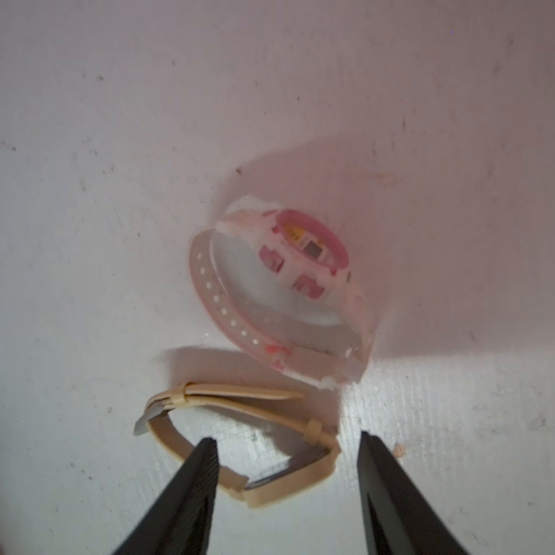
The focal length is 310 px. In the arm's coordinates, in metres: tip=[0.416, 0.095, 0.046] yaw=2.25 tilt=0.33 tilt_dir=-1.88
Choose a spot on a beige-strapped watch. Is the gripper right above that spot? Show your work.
Beige-strapped watch: at (308, 467)
Going straight down, the gripper lands at: (312, 391)
Offset right in the image ≈ 0.001 m
Offset up in the image ≈ -0.025 m
Image right, in the arm's axes = (cos(yaw), sin(yaw)) = (cos(2.25), sin(2.25)) = (-0.628, 0.778)
Image up, in the arm's axes = (-sin(yaw), cos(yaw)) = (-0.778, -0.628)
Move = offset right * image right + offset up * image up = 0.001 * (-0.628, 0.778) + (-0.025) * (-0.778, -0.628) = (0.019, 0.016) m
Goal = tip + move = (0.416, 0.095) + (0.019, 0.016) = (0.435, 0.111) m
Length of the move = sqrt(0.019^2 + 0.016^2) = 0.025 m
Lined up (within 0.02 m)? 0.025 >= 0.02, so no
